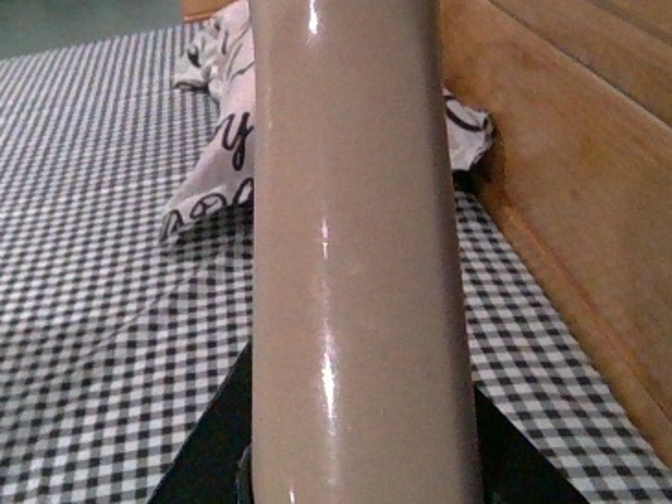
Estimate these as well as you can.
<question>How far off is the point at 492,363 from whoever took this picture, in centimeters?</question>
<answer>About 68.2 centimeters</answer>
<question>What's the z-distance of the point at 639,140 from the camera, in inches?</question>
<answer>About 21.8 inches</answer>
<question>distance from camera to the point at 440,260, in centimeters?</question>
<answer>About 8.0 centimeters</answer>
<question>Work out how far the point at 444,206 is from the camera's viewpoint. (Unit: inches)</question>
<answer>About 3.3 inches</answer>
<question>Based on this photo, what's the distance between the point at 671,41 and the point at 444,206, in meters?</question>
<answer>About 0.483 meters</answer>
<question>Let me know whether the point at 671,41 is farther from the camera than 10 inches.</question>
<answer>Yes</answer>
